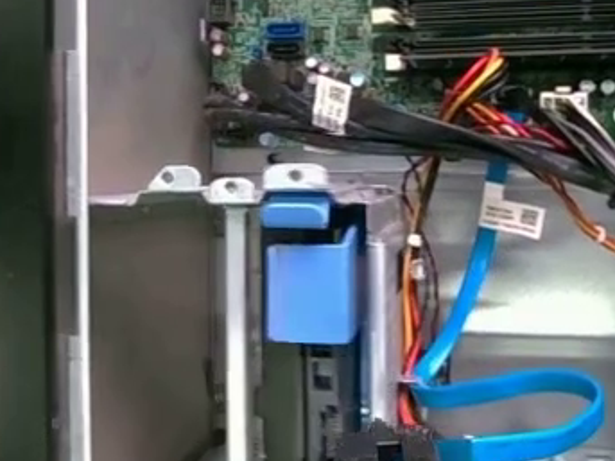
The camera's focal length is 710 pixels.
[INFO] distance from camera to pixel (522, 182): 12.4 in
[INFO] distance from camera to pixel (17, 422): 7.7 in
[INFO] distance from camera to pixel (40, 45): 7.3 in
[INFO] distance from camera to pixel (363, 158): 12.5 in
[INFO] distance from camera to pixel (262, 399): 8.0 in
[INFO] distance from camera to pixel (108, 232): 9.9 in
